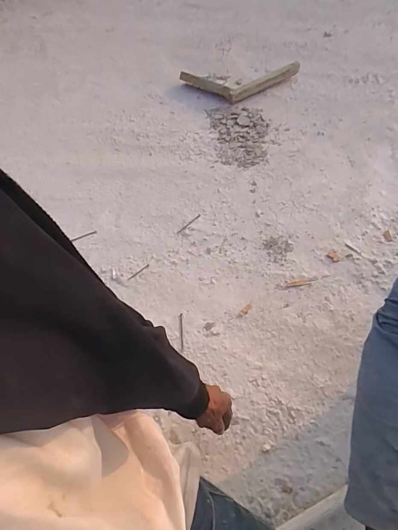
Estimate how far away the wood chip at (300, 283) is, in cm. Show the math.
Endpoints: (286, 285), (312, 280)
Real span: about 7.8 cm
Span in pixels = sqrt((312 - 286)^2 + (285 - 280)^2) = 26 px
Focal length: about 340 px
Distance from the camera = focal length * real span / span in pixels = 340 * 7.8 / 26 = 102.0 cm
